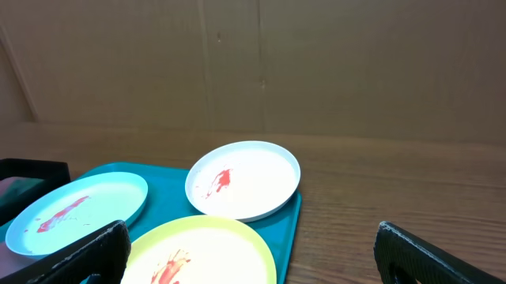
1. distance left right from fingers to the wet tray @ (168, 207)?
131 mm left
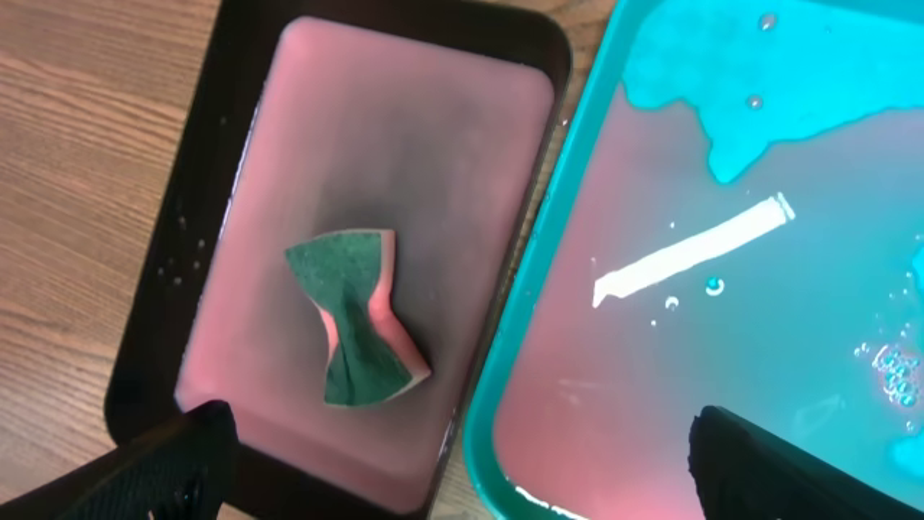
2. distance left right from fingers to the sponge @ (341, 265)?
60 mm left
